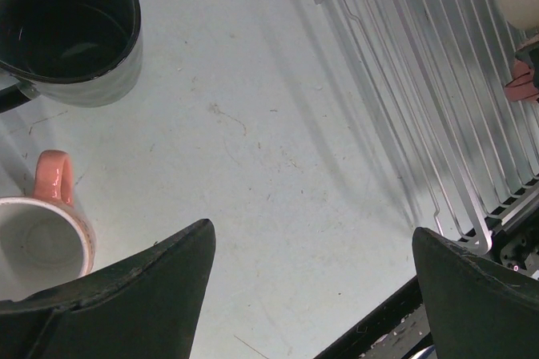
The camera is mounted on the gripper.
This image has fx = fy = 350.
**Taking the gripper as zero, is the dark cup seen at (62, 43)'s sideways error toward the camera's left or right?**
left

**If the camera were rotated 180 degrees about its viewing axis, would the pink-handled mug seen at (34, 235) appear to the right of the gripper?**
yes

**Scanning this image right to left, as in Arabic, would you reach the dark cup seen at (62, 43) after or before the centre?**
after

